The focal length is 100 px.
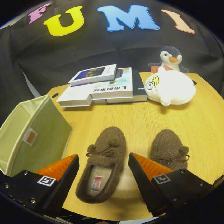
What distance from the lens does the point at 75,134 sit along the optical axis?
1.081 feet

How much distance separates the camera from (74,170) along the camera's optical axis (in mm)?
103

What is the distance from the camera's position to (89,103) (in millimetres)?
380

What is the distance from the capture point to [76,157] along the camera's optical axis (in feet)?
0.408

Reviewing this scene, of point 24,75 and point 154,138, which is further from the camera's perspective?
point 24,75

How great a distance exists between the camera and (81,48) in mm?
555

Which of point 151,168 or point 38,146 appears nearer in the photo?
point 151,168

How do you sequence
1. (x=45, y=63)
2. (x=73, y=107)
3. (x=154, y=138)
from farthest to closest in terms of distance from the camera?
(x=45, y=63)
(x=73, y=107)
(x=154, y=138)

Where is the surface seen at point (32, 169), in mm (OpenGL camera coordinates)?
(-181, -152, -143)

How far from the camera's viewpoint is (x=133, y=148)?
0.821ft

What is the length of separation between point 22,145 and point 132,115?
1.084 ft

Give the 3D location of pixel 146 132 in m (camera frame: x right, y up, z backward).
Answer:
(0.101, -0.066, -0.281)

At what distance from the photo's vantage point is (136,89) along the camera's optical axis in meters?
0.391

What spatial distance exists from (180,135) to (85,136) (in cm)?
29.8

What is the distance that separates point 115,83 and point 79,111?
0.200 metres

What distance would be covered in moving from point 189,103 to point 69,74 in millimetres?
811

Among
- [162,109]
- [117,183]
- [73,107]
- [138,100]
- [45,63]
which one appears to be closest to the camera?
[117,183]

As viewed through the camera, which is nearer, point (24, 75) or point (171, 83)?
point (171, 83)

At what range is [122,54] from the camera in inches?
22.90

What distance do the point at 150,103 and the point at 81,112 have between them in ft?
0.905

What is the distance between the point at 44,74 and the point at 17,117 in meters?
0.640

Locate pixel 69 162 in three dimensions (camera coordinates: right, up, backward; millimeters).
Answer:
(-52, -72, -105)

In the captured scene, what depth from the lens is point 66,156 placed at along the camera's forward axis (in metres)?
0.267
